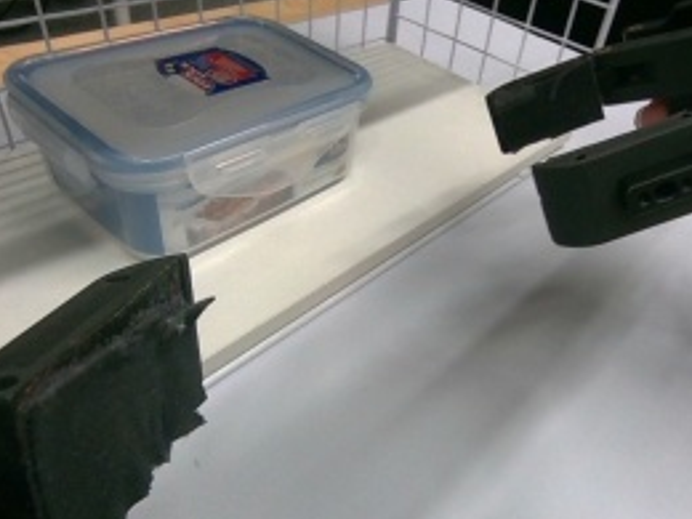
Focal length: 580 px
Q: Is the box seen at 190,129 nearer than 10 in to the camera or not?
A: yes
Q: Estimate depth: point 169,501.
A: approx. 7.0 in
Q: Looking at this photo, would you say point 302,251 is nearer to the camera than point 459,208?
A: yes
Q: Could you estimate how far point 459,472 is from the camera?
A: approx. 7.4 in
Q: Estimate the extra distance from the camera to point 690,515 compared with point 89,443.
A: approx. 4.3 in
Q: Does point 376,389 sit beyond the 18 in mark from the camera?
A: no
